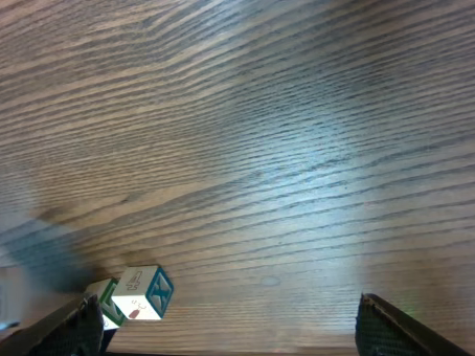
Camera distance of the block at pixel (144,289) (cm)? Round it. 25 centimeters
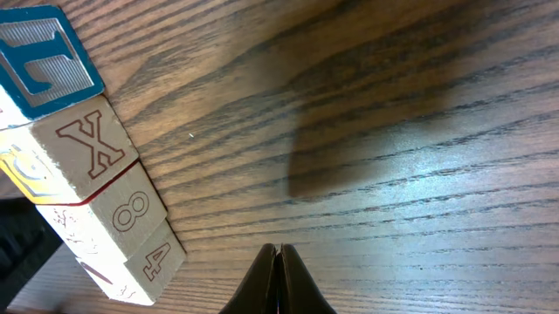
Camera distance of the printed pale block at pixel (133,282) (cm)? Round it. 12 centimeters
